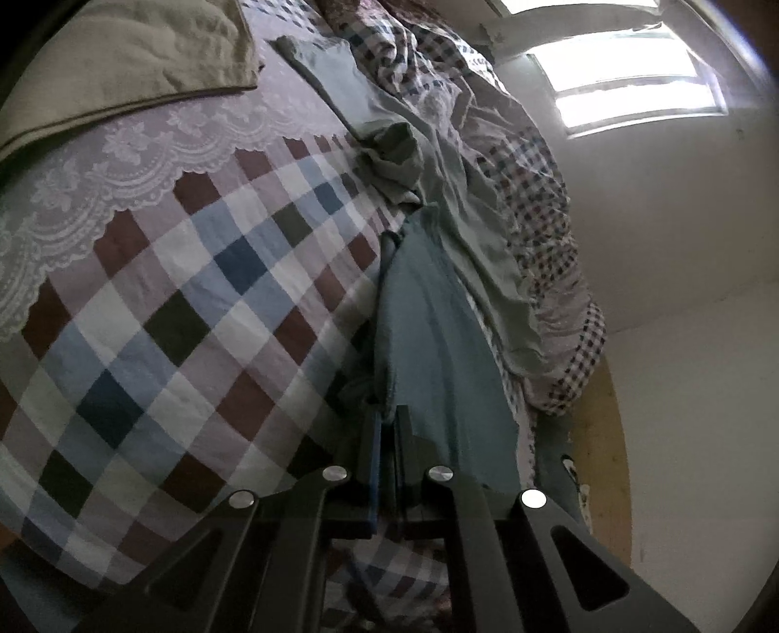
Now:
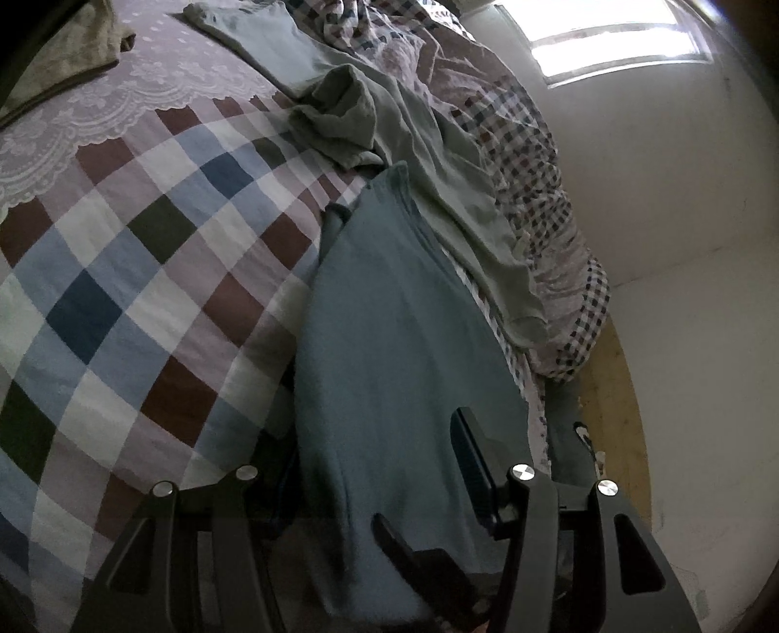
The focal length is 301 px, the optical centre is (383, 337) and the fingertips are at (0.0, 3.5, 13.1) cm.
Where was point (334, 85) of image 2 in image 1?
[392, 136]
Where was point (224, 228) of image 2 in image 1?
[327, 234]
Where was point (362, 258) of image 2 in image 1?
[408, 274]
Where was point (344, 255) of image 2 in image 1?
[398, 270]
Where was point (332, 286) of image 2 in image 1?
[391, 292]
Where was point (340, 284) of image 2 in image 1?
[396, 291]
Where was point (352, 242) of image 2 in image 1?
[402, 261]
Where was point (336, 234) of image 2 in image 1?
[393, 254]
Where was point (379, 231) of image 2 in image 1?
[417, 256]
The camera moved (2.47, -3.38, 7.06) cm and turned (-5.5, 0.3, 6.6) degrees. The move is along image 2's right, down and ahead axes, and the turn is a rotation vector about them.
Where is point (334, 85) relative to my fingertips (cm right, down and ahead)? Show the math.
Same point in image 1: (392, 136)
Lens distortion: too large to triangulate
Estimated depth ~ 18.9 cm
Right of the camera ~ -4.2 cm
Down from the camera ~ -21.8 cm
Offset = (right, down, depth) - fingertips = (-4.2, -21.8, 18.9) - (0.0, 3.5, 13.1) = (-4.2, -25.3, 5.8) cm
Between the fingers? no
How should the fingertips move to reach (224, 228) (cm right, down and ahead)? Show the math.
Same point in image 1: (327, 234)
Lens distortion: too large to triangulate
Estimated depth ~ 11.7 cm
Right of the camera ~ -7.2 cm
Down from the camera ~ -5.0 cm
Offset = (right, down, depth) - fingertips = (-7.2, -5.0, 11.7) - (0.0, 3.5, 13.1) = (-7.2, -8.5, -1.4) cm
Between the fingers? no
